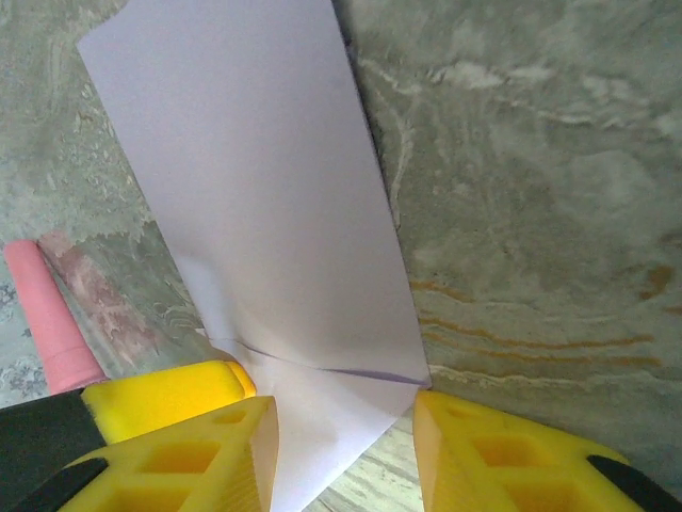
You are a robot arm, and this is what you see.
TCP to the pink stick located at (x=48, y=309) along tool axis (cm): 19.0
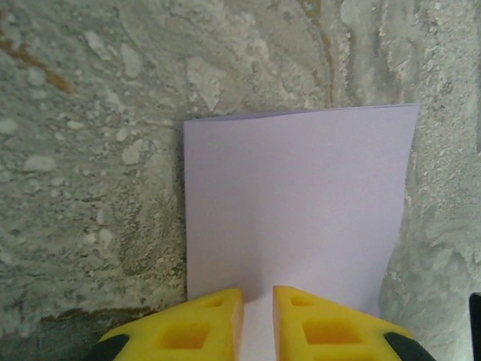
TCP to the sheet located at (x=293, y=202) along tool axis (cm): 1.2
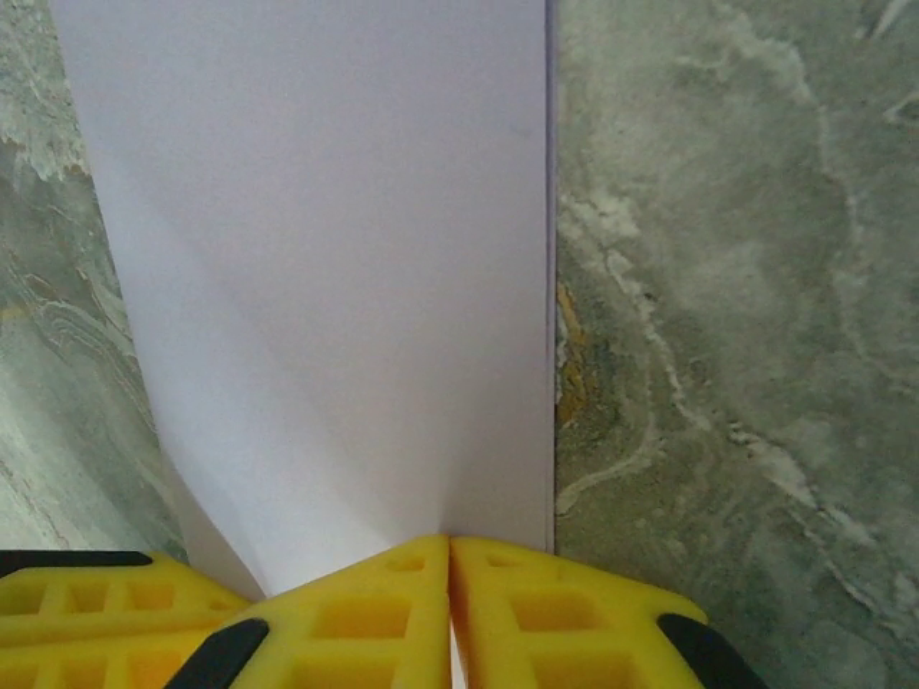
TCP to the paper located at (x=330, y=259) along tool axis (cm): 1.4
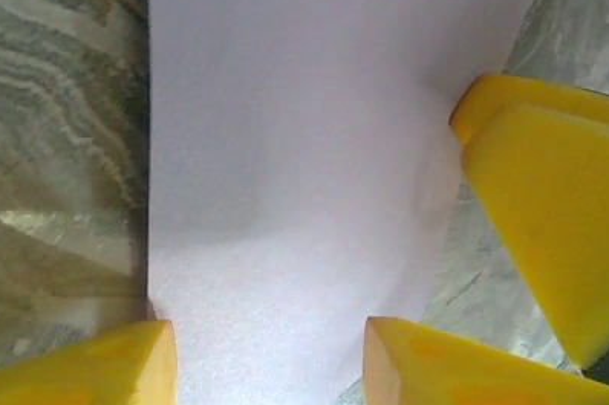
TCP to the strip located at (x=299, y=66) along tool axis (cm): 1.6
